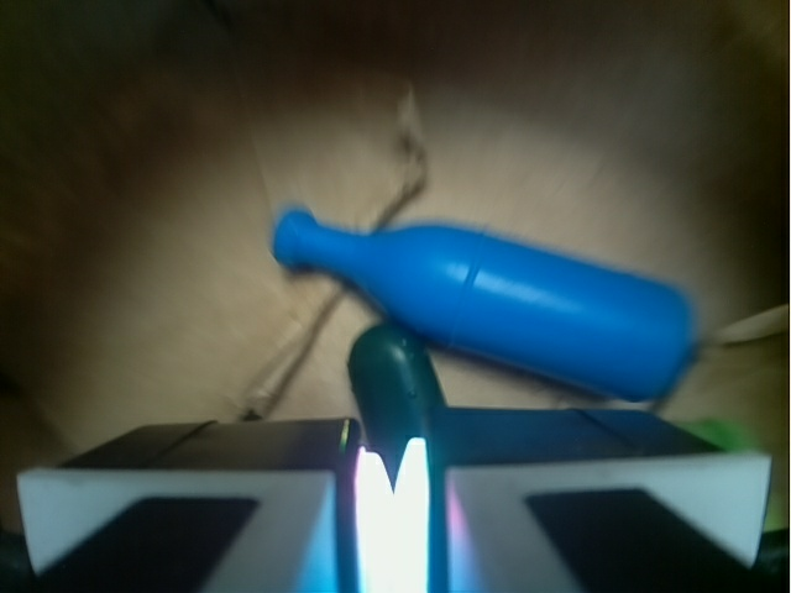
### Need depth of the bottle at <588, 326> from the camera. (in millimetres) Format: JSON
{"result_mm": 98}

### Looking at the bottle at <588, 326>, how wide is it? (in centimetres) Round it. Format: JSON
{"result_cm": 3}

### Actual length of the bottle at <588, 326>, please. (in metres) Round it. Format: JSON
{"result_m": 0.11}

